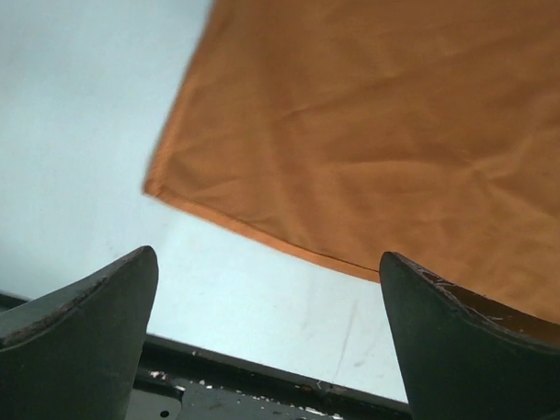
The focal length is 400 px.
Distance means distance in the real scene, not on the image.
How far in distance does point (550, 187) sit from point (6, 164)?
0.373 meters

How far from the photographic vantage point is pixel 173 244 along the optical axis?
24.2 cm

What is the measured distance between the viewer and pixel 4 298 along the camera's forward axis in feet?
0.728

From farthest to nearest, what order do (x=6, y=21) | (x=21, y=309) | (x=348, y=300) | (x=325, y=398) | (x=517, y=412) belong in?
(x=325, y=398)
(x=348, y=300)
(x=6, y=21)
(x=21, y=309)
(x=517, y=412)

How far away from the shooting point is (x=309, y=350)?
0.982 feet

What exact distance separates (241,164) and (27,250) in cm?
13.2

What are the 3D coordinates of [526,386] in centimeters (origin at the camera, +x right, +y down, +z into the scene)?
(4.0, 2.9, 6.5)

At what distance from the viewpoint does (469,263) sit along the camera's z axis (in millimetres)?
316

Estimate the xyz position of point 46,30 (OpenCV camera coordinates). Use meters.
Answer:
(-0.114, -0.087, 0.189)

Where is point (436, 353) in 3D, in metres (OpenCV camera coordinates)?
(0.039, 0.036, 0.099)

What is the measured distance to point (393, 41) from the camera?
24.0 cm

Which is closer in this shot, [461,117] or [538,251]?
[461,117]

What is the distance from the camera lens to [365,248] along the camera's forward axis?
0.283m

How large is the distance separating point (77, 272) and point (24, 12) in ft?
0.456

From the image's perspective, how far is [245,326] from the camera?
27.6 cm

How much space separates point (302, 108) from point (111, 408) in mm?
184

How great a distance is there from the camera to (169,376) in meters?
0.270

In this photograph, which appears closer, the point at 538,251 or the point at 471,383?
the point at 471,383

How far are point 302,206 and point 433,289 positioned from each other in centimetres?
15.8

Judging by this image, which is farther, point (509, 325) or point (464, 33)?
point (464, 33)

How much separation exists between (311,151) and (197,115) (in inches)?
2.87

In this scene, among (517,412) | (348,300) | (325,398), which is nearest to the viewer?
(517,412)

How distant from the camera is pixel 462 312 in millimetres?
89
